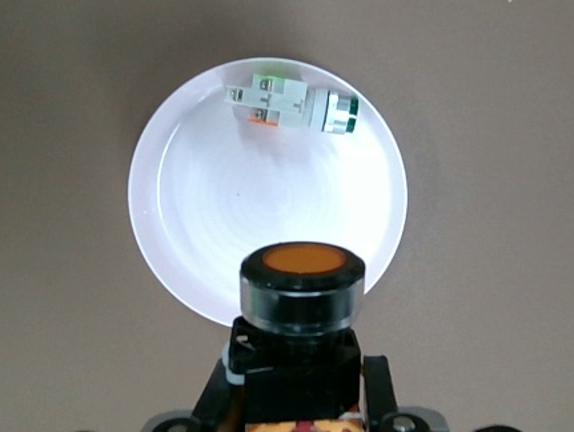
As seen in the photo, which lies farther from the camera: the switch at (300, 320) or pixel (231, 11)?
The more distant is pixel (231, 11).
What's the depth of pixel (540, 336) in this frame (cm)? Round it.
About 38 cm from the camera.
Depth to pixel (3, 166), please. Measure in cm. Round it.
Pixel (3, 166) sits about 36 cm away.
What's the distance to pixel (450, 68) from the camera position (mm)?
341 mm.
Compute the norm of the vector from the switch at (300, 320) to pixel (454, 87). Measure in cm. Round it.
approx 27 cm
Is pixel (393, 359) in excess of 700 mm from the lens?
nope
